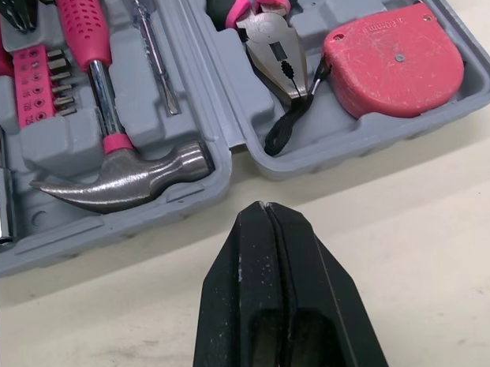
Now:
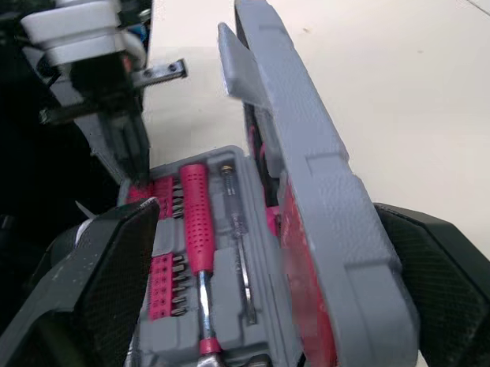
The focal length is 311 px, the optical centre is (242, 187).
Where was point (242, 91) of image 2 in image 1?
moved
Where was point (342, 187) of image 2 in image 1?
moved
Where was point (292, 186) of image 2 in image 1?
moved
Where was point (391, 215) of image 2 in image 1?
on the gripper
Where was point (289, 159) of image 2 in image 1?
out of view
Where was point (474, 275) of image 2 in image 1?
on the gripper
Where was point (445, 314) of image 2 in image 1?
on the gripper
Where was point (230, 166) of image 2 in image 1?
out of view
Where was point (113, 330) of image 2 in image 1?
on the gripper
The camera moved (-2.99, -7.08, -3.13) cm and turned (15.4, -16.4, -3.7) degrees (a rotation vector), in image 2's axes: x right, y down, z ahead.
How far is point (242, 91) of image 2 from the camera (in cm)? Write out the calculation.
Same point in image 1: it moved, so can't triangulate
Depth ≈ 9.2 cm
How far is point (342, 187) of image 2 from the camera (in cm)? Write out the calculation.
Same point in image 1: it moved, so can't triangulate
Depth ≈ 7.6 cm
